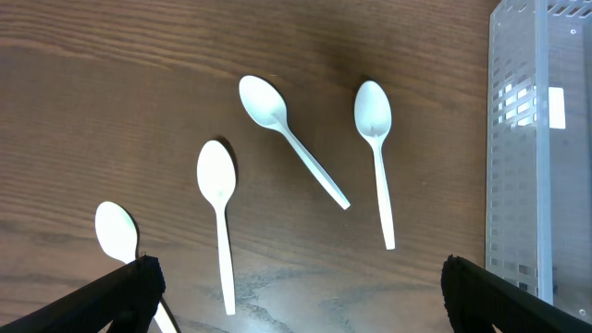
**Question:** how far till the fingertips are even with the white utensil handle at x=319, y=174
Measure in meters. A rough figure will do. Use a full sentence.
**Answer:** Along the tool axis, the white utensil handle at x=319, y=174 sits beyond the tool tip by 0.20 m.

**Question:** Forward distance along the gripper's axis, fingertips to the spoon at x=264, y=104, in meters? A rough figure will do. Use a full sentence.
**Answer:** Along the gripper's pointing direction, the spoon at x=264, y=104 lies ahead of the fingertips by 0.24 m.

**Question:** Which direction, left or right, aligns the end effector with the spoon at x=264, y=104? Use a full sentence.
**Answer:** To grasp the spoon at x=264, y=104, the jaws have to slide left.

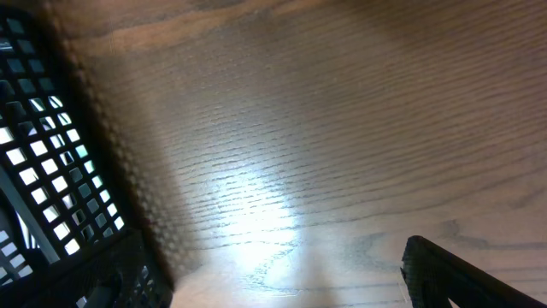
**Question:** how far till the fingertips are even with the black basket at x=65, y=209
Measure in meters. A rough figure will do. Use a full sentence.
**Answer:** Along the tool axis, the black basket at x=65, y=209 sits beyond the tool tip by 0.07 m.

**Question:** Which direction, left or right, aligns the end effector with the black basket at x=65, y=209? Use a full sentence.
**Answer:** To grasp the black basket at x=65, y=209, the jaws have to slide left.

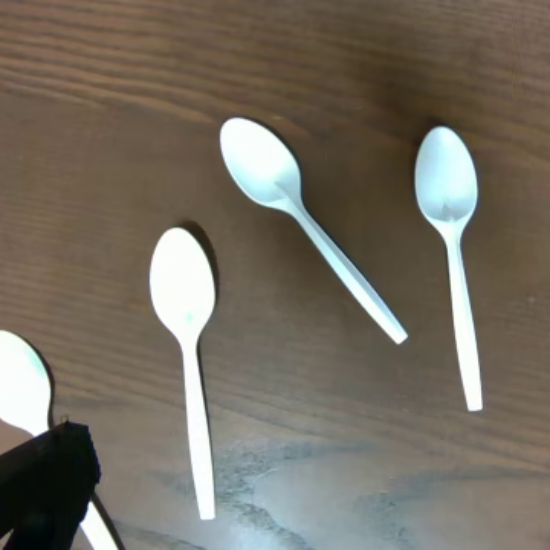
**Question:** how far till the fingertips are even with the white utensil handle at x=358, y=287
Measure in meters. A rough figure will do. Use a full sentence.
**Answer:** Along the tool axis, the white utensil handle at x=358, y=287 sits beyond the tool tip by 0.20 m.

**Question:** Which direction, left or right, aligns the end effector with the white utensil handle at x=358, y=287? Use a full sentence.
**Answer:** To grasp the white utensil handle at x=358, y=287, the jaws have to slide right.

